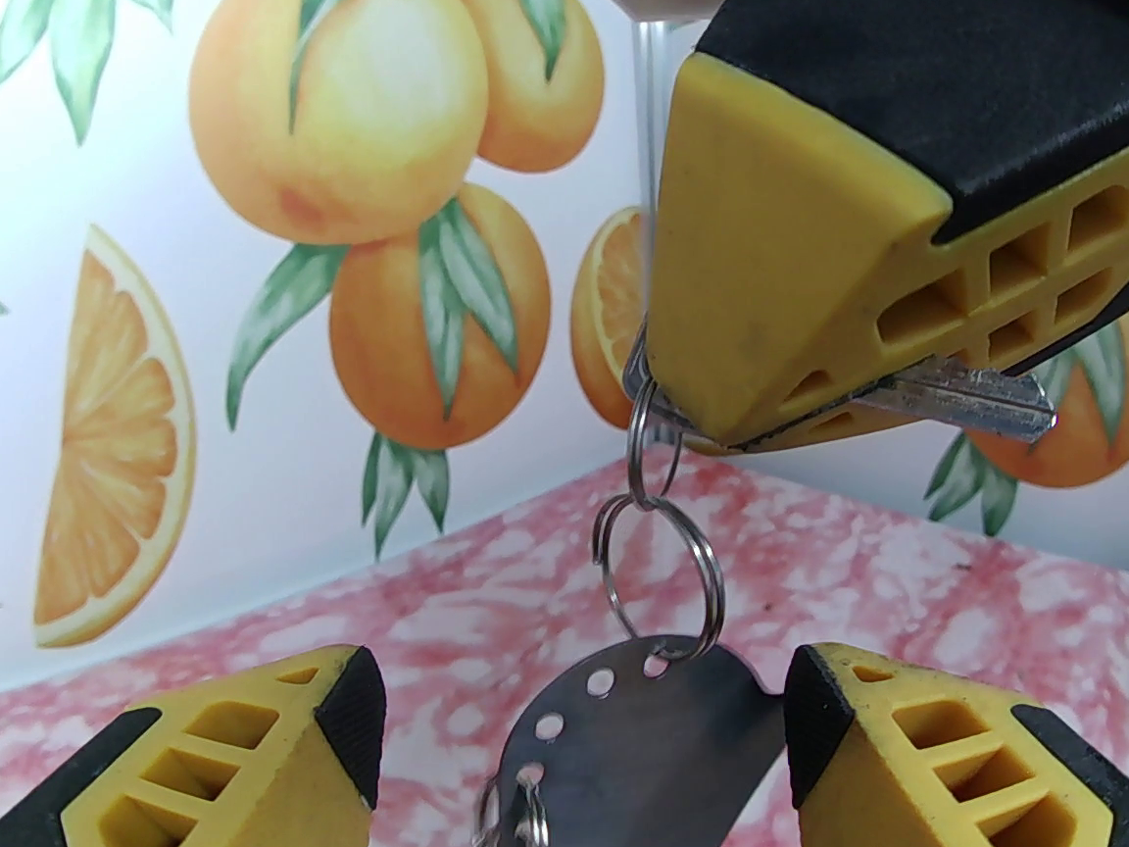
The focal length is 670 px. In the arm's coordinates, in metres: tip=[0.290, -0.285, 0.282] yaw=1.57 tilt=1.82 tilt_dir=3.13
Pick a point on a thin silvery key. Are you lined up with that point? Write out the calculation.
Thin silvery key: at (937, 388)
Spot straight below the gripper: below the image
Gap right in the image: about 0.045 m
Gap up in the image: about -0.019 m, after correcting for the viewing angle (in raw pixels, the point is above the landing spot)
Image right, in the arm's axes = (cos(yaw), sin(yaw)) = (cos(1.57), sin(1.57)) = (0.001, 1.000)
Image up, in the arm's axes = (-sin(yaw), cos(yaw)) = (-1.000, 0.001)
Move = gap right * image right + gap up * image up = 0.045 * (0.001, 1.000) + (-0.019) * (-1.000, 0.001) = (0.019, 0.045) m
New position = tip + move = (0.290, -0.285) + (0.019, 0.045) = (0.309, -0.240) m
Length of the move = sqrt(0.019^2 + 0.045^2) = 0.049 m
Lined up (within 0.02 m)? 0.049 >= 0.02, so no
